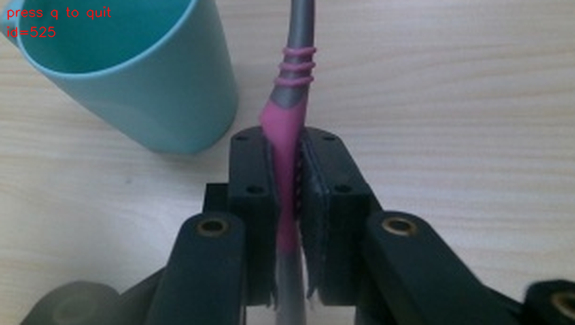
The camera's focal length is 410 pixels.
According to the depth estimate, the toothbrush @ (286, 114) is 9.5 cm from the camera.
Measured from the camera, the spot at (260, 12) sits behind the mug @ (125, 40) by 5.2 cm.
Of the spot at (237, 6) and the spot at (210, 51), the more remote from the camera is the spot at (237, 6).
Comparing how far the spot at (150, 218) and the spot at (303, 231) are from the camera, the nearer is the spot at (303, 231).
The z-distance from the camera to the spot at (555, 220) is 21.1 cm.
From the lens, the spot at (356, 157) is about 23.4 cm away.
